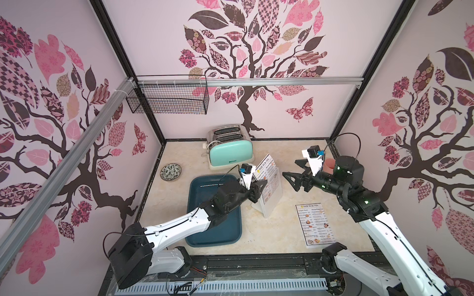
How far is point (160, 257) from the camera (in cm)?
53.0
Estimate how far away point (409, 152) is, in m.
0.72
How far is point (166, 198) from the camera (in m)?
0.96
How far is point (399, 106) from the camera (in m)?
0.76
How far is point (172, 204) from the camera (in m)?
0.94
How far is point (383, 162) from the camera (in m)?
0.82
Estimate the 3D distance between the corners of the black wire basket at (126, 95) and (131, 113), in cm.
8.3
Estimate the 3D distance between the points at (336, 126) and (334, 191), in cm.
80.2
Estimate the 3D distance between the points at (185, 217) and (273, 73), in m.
0.81
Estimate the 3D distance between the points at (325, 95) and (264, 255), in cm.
93.0
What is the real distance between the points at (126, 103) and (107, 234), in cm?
62.8
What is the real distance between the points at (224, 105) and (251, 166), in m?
0.58
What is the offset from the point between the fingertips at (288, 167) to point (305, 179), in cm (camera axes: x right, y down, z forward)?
2.7, 3.0, -9.7
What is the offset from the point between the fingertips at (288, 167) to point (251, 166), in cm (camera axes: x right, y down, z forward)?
-13.9, -0.7, -1.9
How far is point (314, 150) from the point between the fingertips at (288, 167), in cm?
14.4
